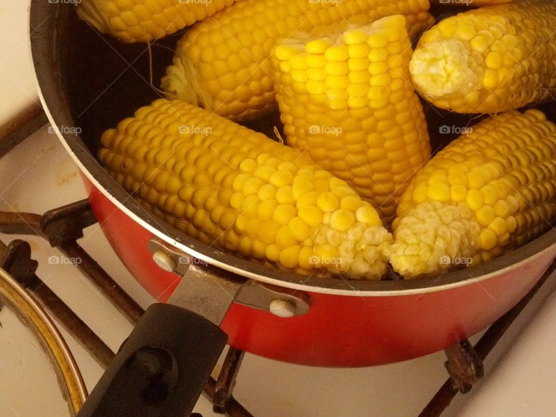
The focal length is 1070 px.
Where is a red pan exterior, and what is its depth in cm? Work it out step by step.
Position in the image: (339, 312)
Opposite edges: (125, 265), (509, 309)
Apparent size = √((509 − 125)² + (309 − 265)²) = 387 px
Real size ≈ 15.7 cm
Depth = focal length × real size ÷ apparent size = 1070 × 15.7 ÷ 387 = 43.4 cm
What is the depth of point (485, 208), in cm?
43.4
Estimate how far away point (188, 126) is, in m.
0.463
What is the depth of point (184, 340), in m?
0.369
